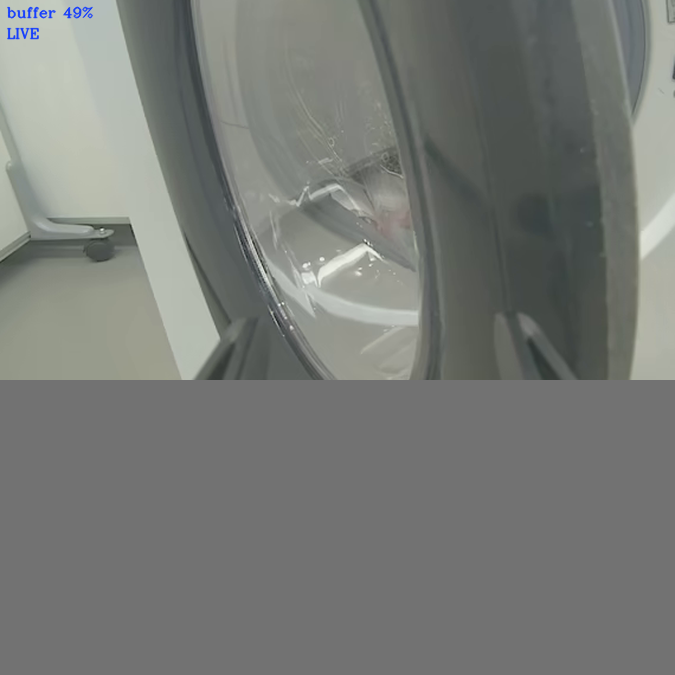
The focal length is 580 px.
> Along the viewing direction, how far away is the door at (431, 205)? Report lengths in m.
About 0.127 m
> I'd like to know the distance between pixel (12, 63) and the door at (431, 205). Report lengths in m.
About 1.284 m
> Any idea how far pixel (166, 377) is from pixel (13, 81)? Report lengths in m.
About 0.713 m
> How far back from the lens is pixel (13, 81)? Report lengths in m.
About 1.218 m
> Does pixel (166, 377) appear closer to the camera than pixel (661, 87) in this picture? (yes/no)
No
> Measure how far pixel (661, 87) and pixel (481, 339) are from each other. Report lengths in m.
About 0.399 m
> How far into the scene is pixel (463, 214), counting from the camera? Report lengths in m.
About 0.118 m
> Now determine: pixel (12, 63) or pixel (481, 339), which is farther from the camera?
Pixel (12, 63)
